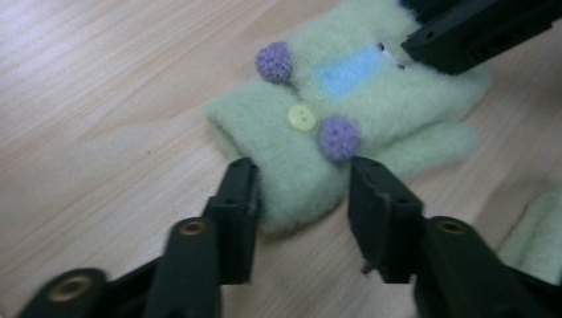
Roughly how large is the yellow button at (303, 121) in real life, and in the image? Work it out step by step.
Physical span ~ 1.2 cm
Opposite edges: (292, 106), (310, 130)
Span in pixels = sqrt((310 - 292)**2 + (130 - 106)**2) = 30 px
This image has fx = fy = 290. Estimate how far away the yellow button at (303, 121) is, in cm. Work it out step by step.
Depth = focal length * physical span / span in pixels = 290 * 1.2 / 30 = 11.6 cm
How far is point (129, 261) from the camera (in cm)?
10.2
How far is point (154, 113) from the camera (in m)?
0.123
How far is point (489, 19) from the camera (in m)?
0.094
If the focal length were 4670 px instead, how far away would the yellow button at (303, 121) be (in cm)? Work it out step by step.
Depth = focal length * physical span / span in pixels = 4670 * 1.2 / 30 = 186.8 cm
